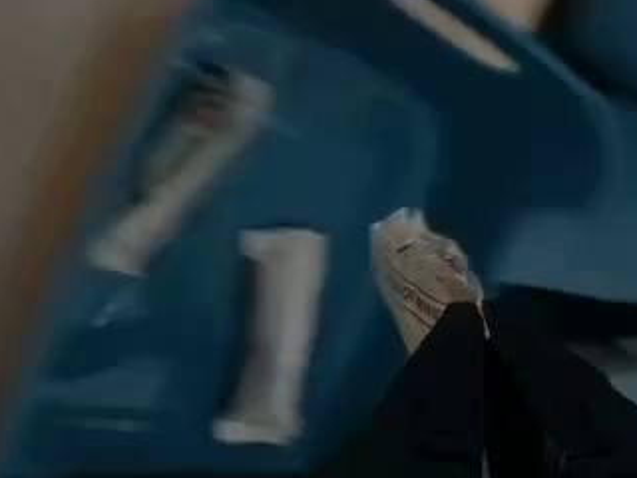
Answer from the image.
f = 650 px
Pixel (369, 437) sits 6.4 cm from the camera.
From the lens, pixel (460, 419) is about 6.6 cm away.
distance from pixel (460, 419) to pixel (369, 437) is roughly 1.0 cm
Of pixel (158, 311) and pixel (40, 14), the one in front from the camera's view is pixel (40, 14).
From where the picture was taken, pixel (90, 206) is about 20.9 cm away.
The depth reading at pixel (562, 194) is 21.1 cm.
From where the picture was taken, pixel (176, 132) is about 19.8 cm away.
